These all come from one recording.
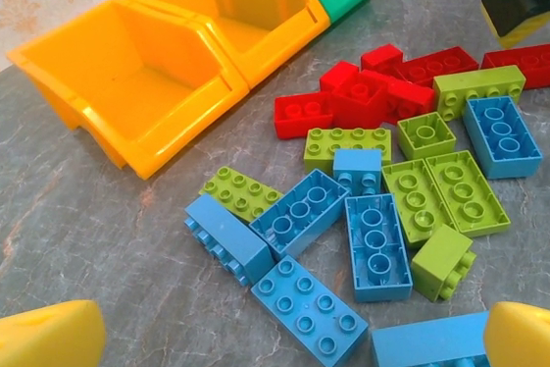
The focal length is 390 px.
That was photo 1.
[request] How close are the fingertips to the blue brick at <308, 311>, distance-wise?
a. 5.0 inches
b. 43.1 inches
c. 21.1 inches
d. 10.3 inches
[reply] a
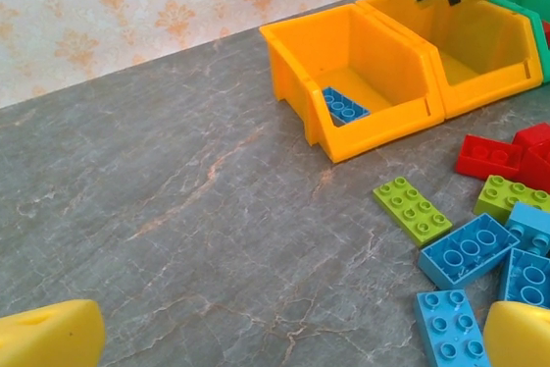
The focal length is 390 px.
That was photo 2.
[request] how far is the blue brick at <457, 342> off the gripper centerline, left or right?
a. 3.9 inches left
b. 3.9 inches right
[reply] b
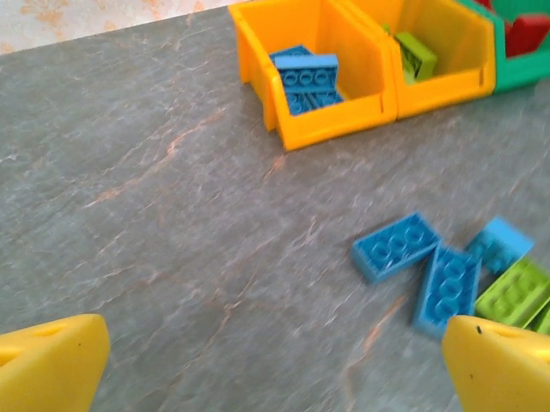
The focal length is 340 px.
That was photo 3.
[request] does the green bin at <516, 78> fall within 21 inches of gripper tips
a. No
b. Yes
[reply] b
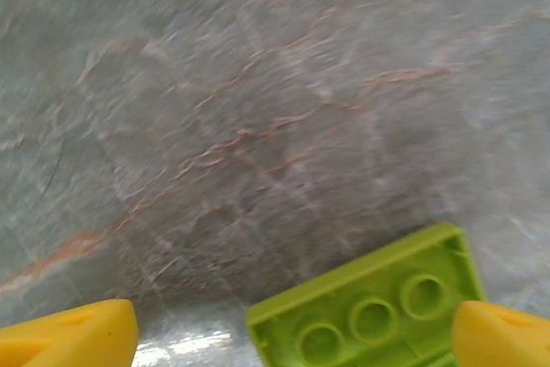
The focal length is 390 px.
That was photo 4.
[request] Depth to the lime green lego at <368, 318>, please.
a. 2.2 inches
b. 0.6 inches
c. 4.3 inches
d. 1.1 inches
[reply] c
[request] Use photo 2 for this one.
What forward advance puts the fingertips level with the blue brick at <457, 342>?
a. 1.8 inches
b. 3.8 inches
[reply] b
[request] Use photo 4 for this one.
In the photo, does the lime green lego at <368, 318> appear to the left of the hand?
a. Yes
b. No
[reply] b
